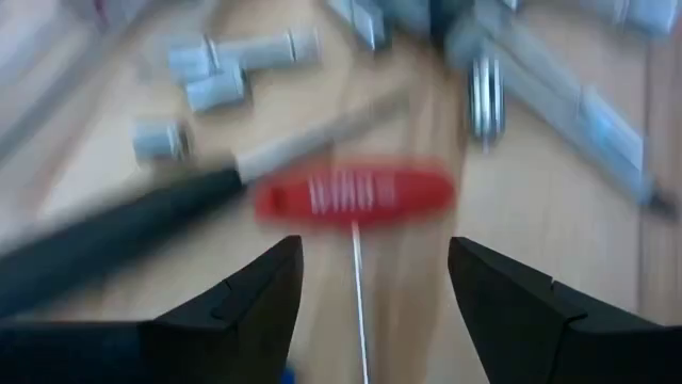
Operator: If a pan meant to centre the black screwdriver handle seen at x=96, y=245 went the wrong way, which edge of the view would the black screwdriver handle seen at x=96, y=245 drift toward, left or right?
Options: left | right
Robot: left
Operator: Suppose the red T-handle key seen at x=357, y=196 is pushed on its left side, camera view. Does it slide toward the black screwdriver handle seen at x=96, y=245?
Options: no | yes
Robot: no
